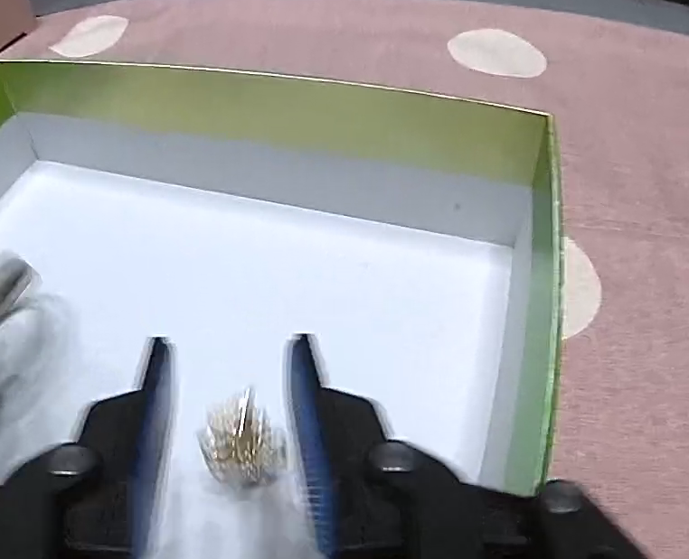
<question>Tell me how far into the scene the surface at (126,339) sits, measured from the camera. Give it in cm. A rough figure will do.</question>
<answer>22 centimeters</answer>
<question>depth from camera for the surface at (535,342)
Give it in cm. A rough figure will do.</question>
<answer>15 centimeters</answer>
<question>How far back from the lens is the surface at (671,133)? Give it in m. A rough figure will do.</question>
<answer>0.31 meters</answer>
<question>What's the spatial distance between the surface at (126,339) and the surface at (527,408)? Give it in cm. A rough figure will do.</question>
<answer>16 centimeters</answer>
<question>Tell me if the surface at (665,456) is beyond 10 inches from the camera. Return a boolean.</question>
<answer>false</answer>
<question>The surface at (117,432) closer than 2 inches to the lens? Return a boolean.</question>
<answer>false</answer>
